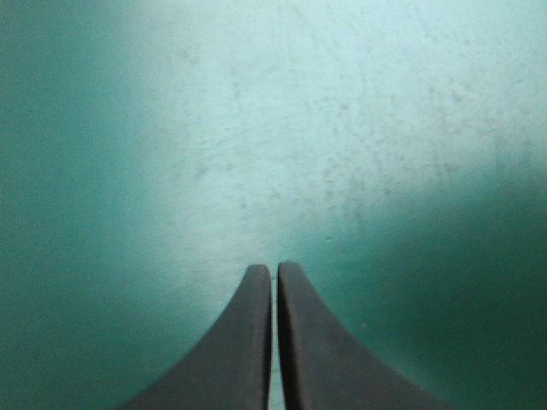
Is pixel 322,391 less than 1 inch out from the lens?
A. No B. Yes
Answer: A
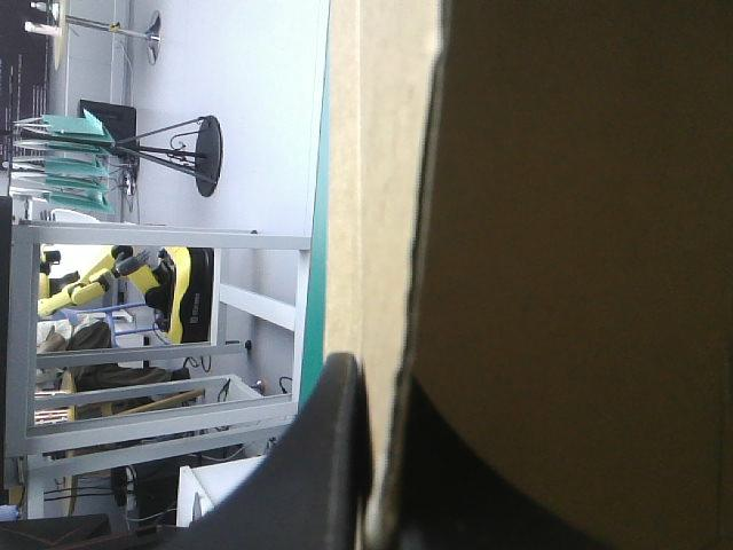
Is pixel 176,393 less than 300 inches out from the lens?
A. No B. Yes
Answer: B
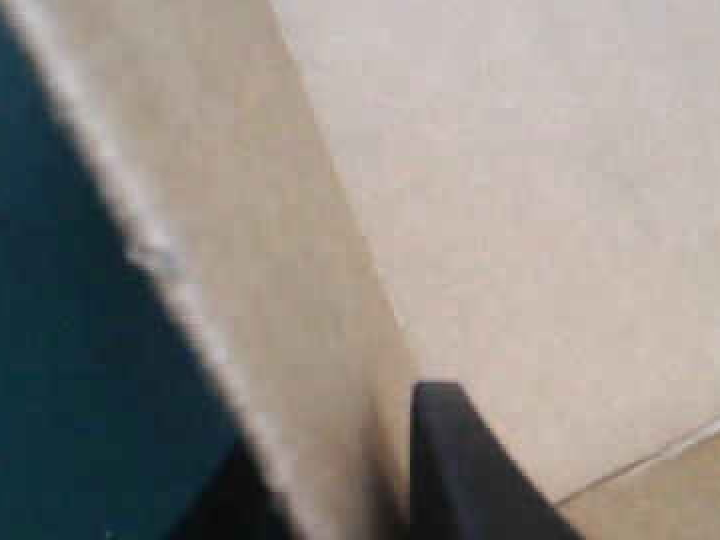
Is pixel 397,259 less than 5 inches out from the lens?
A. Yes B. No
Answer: B
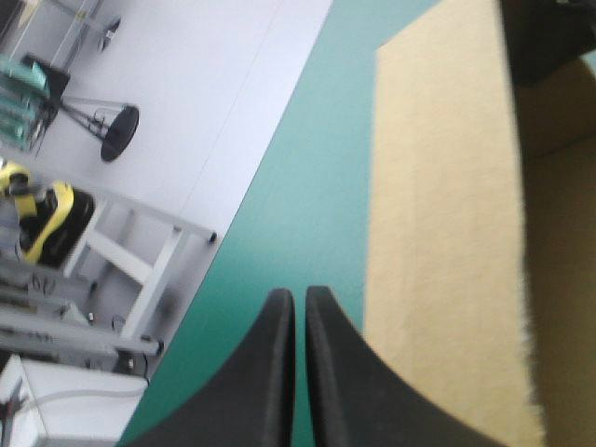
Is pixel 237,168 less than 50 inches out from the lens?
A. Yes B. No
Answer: B
